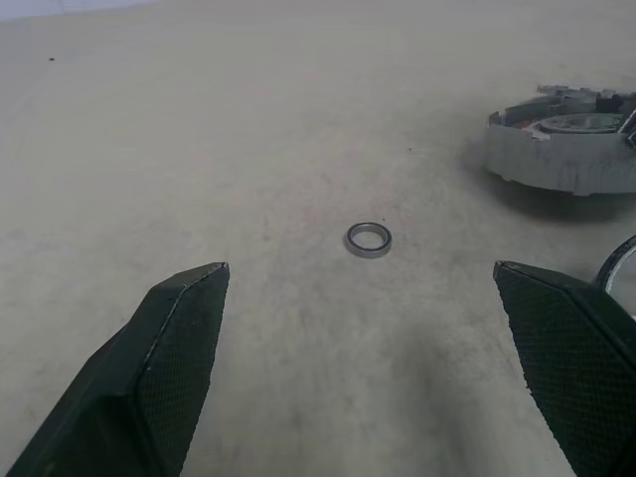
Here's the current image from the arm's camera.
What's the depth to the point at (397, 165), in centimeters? approx. 18.1cm
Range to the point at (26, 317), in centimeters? approx. 12.2cm
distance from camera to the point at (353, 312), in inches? approx. 4.9in
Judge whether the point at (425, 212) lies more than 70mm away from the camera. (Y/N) Y
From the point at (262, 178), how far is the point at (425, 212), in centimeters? approx. 7.2cm
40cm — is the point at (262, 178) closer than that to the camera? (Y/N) Y
